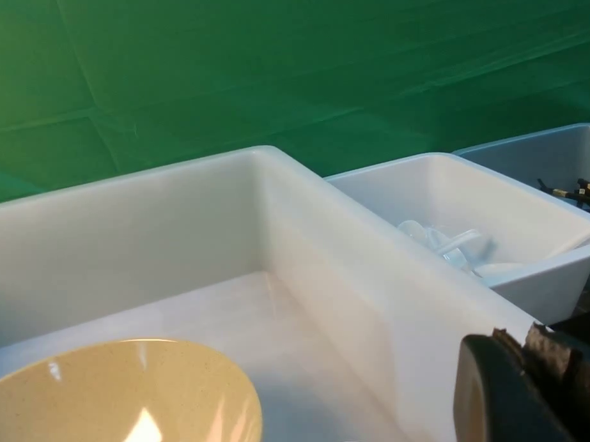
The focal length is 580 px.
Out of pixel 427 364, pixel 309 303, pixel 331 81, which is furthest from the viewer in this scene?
pixel 331 81

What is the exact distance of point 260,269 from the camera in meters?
0.680

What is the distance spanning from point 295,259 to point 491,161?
341 mm

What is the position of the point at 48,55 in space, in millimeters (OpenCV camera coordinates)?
(-249, -168, 590)

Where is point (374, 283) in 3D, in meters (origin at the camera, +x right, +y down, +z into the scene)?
(0.059, 0.046, 0.425)

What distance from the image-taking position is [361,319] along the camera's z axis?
459mm

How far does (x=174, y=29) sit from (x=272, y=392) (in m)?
0.388

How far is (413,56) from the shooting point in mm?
715

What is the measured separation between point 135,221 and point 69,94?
0.149 meters

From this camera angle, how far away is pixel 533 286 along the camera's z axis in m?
0.472

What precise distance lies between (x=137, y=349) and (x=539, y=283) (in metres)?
0.324

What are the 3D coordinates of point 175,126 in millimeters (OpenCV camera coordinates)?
(-135, -107, 654)

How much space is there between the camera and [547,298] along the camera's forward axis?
493mm

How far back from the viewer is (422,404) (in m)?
0.391

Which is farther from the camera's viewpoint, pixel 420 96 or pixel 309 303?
pixel 420 96

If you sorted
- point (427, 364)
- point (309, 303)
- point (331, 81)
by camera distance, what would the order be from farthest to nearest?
point (331, 81)
point (309, 303)
point (427, 364)

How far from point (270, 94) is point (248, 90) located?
1.01 inches

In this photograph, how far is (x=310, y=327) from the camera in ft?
1.847

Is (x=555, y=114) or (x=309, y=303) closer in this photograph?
(x=309, y=303)

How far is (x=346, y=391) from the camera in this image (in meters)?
0.476

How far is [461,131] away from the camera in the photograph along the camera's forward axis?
2.539 feet

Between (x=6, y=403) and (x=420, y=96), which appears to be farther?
(x=420, y=96)

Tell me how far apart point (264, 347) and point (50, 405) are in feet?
0.646
